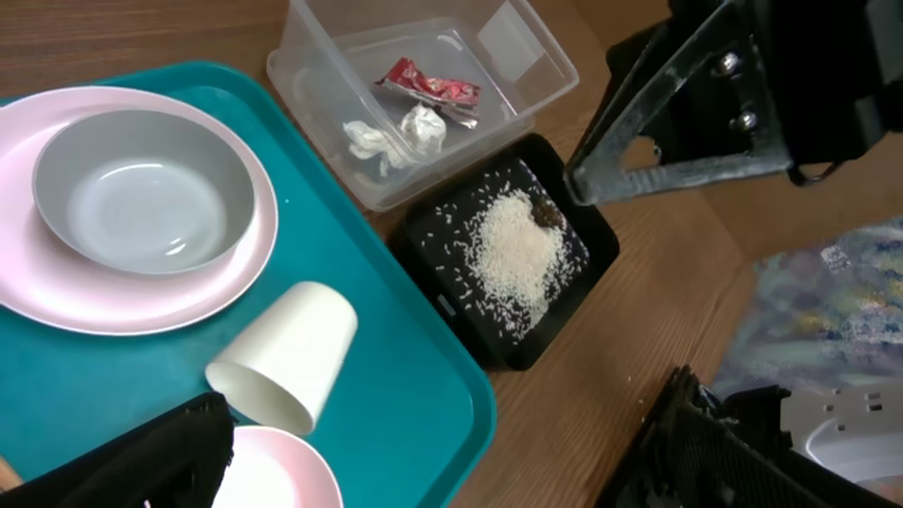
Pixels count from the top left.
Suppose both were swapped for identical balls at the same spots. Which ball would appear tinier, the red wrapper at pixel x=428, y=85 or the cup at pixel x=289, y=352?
the red wrapper
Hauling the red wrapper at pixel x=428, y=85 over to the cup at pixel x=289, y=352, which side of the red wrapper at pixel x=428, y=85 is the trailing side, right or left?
right
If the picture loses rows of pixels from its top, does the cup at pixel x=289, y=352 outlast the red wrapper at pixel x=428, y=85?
yes
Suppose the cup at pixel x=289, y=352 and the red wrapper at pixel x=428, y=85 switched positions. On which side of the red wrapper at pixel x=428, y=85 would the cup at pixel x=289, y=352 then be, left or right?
right
